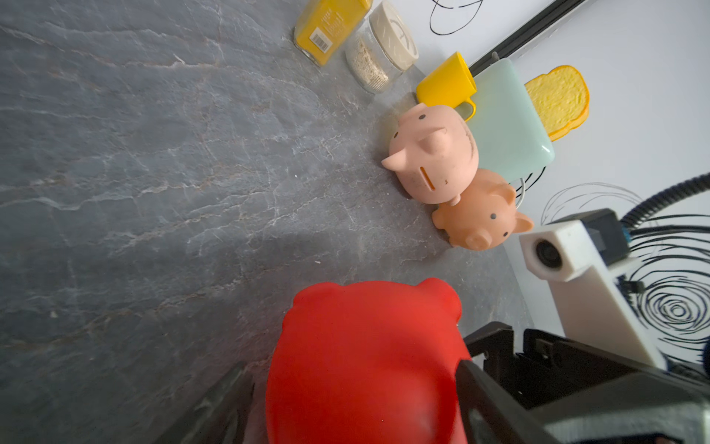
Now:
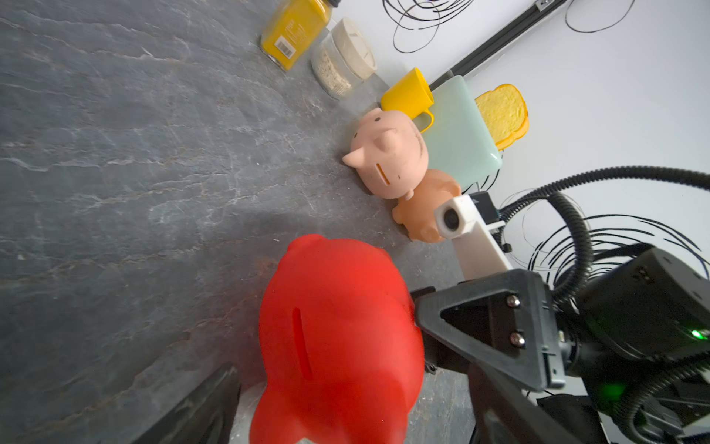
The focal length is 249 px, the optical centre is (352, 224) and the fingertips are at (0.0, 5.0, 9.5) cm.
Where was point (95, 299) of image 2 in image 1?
[133, 355]
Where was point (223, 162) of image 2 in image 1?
[260, 178]
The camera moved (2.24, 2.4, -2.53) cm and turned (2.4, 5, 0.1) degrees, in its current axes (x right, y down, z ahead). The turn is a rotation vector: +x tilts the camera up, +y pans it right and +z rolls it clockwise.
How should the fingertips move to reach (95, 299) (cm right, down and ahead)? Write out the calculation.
Same point in image 1: (133, 355)
Lens distortion: small
With the camera's turn undone = (133, 355) rotated by (-2.4, -5, -0.1) degrees = (85, 382)
Shift in y = 382 - 299 = 83 px
Pixels from centre = 382 - 224 = 158 px
Depth = (focal length * move down - pixels from centre * move ahead) / shift = (249 * 2.4 - 158 * (-2.53)) / 83 = (597.6 - (-399.74)) / 83 = 997.34 / 83 = 12.0 cm
Right of the camera: about -12.5 cm
Down from the camera: about 3.4 cm
Offset = (right, down, depth) - fingertips = (-12.5, 3.4, 12.0) - (0.0, 5.0, 9.5) = (-12.5, -1.6, 2.5) cm
Between the fingers? no
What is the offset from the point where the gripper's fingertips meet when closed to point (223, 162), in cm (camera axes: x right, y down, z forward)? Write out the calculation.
Same point in image 1: (260, 178)
Lens distortion: small
With the camera's turn undone = (260, 178) rotated by (-2.4, -5, -0.1) degrees = (235, 187)
Shift in y = 187 - 162 = 25 px
Pixels from centre = 187 - 224 = -37 px
Depth = (focal length * move down - pixels from centre * move ahead) / shift = (249 * 2.4 - (-37) * (-2.53)) / 25 = (597.6 - 93.61) / 25 = 503.99 / 25 = 20.2 cm
Right of the camera: about -10.5 cm
Down from the camera: about -4.7 cm
Offset = (right, down, depth) - fingertips = (-10.5, -4.7, 20.2) - (0.0, 5.0, 9.5) = (-10.5, -9.7, 10.7) cm
Between the fingers? no
